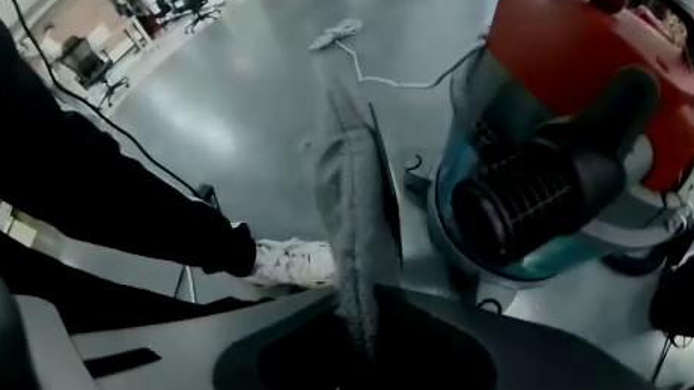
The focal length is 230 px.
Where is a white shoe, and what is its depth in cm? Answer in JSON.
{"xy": [289, 262], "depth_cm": 41.3}
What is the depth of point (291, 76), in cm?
90.5
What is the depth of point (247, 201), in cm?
60.9
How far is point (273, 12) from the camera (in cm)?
149.3
